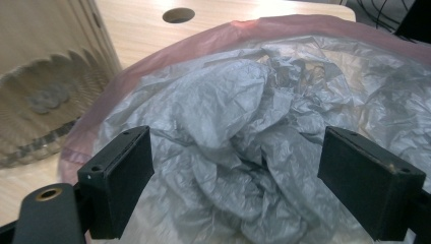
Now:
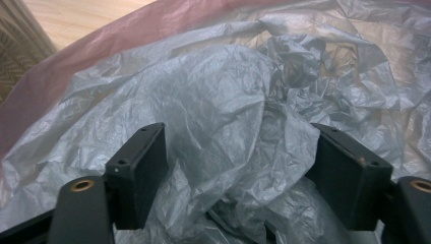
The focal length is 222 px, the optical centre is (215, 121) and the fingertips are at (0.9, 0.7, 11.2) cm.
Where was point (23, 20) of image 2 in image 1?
[105, 48]
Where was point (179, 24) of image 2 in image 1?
[208, 49]
